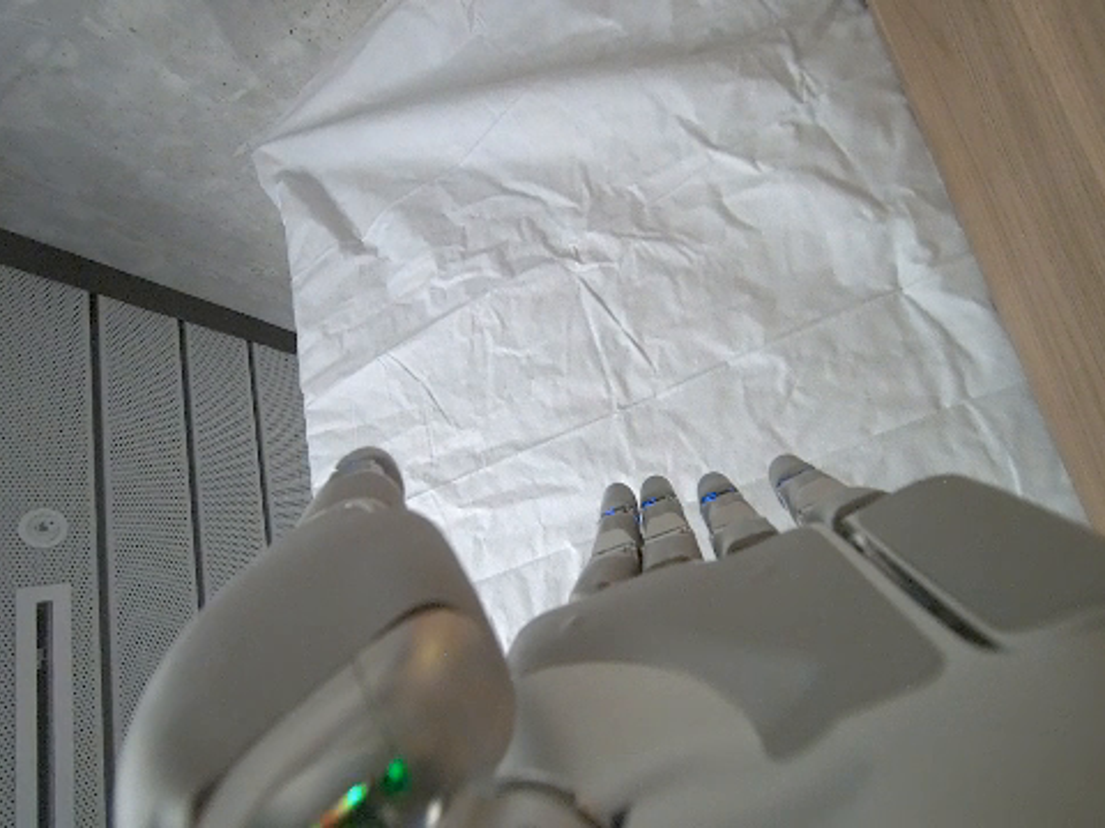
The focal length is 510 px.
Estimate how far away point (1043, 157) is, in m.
0.344
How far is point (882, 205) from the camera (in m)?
0.496
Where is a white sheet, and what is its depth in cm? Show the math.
Location: (638, 279)
Opposite edges: (301, 354), (951, 213)
Size in the image = sqrt((951 - 301)^2 + (354 - 213)^2) = 665 px
Actual size ≈ 83.3 cm
Depth = focal length * actual size / size in the image = 510 * 83.3 / 665 = 63.9 cm
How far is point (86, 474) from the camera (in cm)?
112.0
